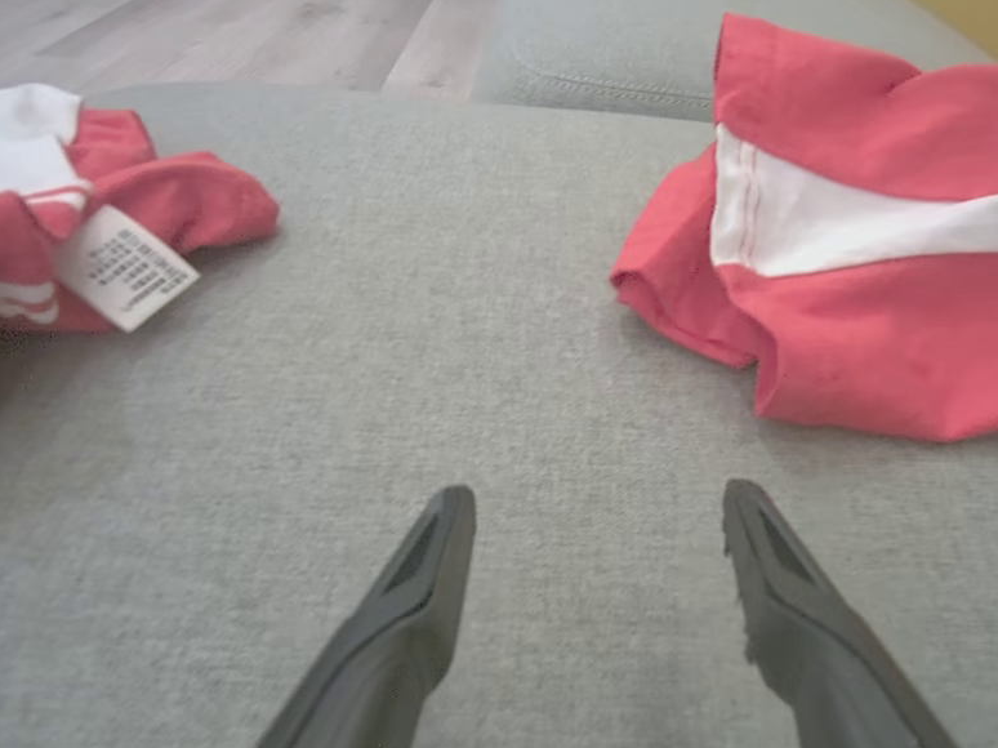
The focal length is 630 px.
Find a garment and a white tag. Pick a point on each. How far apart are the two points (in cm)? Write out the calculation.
Garment: pixel (993, 248), depth ≈ 18.8 cm
White tag: pixel (123, 270), depth ≈ 16.7 cm
Gap in the image plane ≈ 24.9 cm
Depth gap = 18.8 - 16.7 = 2.1 cm
Total distance = √(gap in the image plane² + depth gap²) = √(24.9² + 2.1²) = 25.0 cm
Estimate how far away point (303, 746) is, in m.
0.06
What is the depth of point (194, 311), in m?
0.18
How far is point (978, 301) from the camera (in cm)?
18.8
